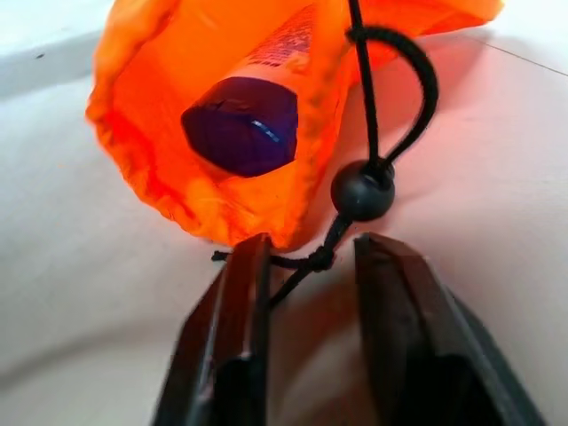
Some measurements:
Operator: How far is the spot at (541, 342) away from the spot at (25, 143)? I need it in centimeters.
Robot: about 20.9 cm
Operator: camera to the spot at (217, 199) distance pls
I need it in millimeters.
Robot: about 104 mm
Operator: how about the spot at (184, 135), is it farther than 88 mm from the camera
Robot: yes
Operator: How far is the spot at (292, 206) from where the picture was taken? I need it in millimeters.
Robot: about 91 mm
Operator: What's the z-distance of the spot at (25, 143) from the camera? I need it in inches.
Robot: about 6.4 in
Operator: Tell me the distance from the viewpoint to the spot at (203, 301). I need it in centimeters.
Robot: about 7.1 cm
